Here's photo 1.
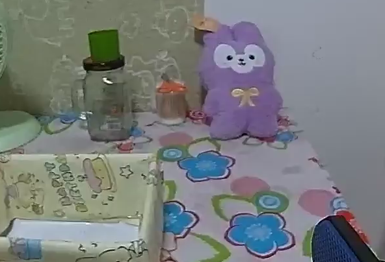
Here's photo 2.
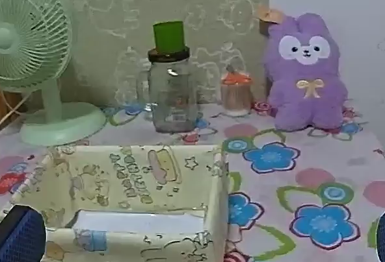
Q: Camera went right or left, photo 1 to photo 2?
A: left
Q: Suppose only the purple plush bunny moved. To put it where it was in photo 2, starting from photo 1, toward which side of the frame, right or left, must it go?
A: right
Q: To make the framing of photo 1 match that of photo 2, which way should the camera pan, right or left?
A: left
